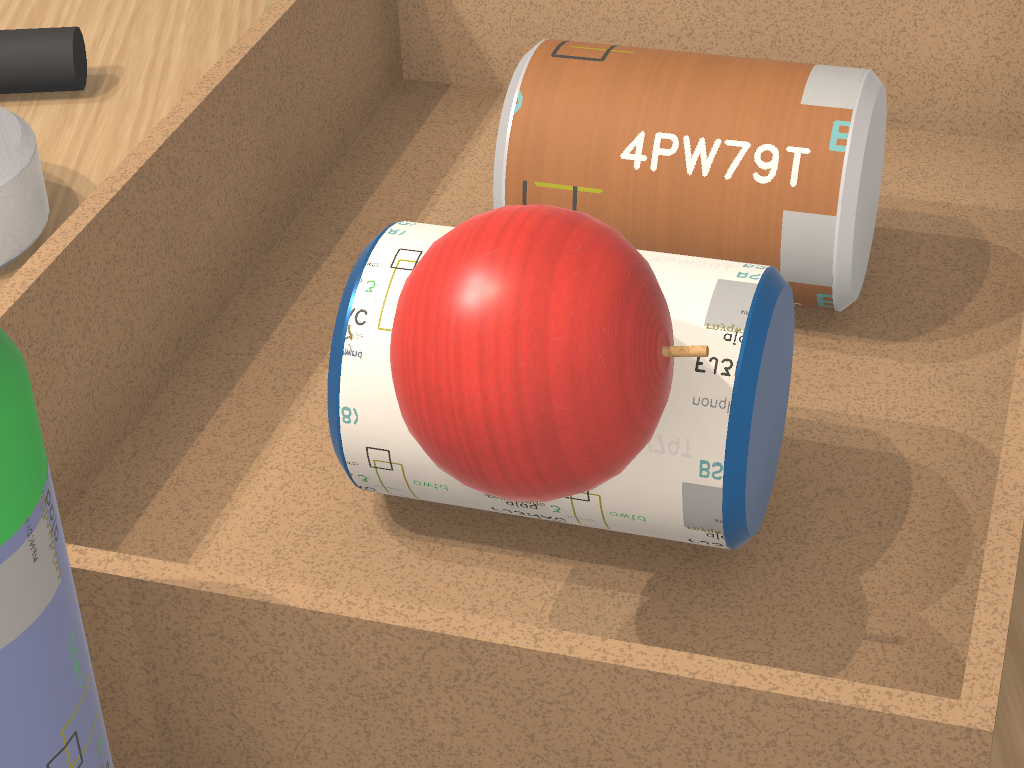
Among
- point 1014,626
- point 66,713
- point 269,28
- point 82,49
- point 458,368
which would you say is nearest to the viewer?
point 66,713

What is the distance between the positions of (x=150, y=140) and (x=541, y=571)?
0.568ft

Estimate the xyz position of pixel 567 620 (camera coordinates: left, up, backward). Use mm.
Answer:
(-14, -60, -502)

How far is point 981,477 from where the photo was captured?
0.544 m

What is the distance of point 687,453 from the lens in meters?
0.481

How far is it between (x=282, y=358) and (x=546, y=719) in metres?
0.234

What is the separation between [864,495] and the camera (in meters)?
0.540

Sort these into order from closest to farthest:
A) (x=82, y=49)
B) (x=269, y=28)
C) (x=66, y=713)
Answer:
(x=66, y=713), (x=269, y=28), (x=82, y=49)

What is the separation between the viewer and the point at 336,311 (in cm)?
62.7

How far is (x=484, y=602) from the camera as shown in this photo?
1.670ft

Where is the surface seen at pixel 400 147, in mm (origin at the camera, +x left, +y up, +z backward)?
(40, 86, -716)

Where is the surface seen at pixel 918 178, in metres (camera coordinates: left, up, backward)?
(-0.141, 0.071, -0.683)

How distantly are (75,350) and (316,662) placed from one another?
0.164 m

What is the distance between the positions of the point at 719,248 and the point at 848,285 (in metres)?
0.040

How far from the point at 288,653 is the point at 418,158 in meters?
0.329

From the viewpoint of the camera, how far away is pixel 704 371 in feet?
1.570

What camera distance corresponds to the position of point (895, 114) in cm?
71.0

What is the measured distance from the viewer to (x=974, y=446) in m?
0.556

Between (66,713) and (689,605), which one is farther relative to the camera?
(689,605)

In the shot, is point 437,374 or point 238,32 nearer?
point 437,374

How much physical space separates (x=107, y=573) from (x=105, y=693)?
0.120 ft

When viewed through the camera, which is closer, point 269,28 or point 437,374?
point 437,374

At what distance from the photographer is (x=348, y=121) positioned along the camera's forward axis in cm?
71.2
